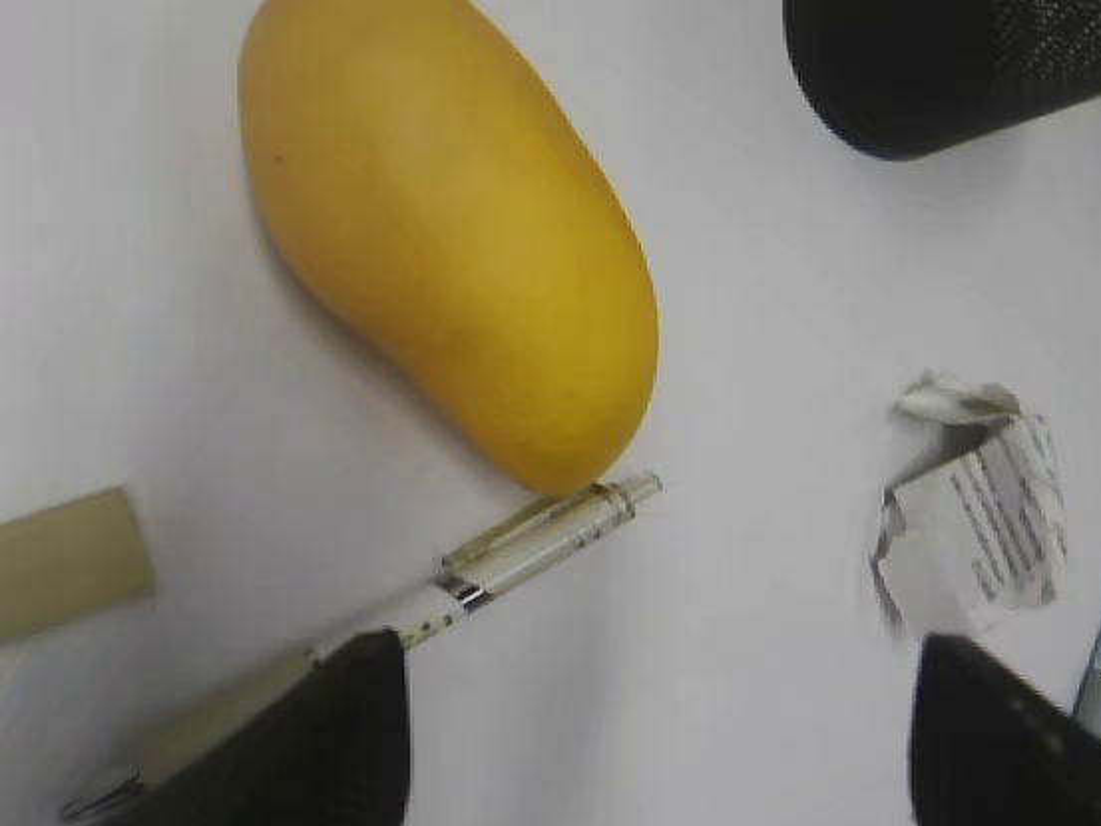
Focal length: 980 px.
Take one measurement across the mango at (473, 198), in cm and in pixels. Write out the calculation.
True span ≈ 6.3 cm
Edges: (347, 325), (562, 110)
Apparent span = √((562 − 347)² + (325 − 110)²) = 304 px
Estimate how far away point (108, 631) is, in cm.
20.4
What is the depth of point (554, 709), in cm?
25.1
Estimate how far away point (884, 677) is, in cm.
30.1
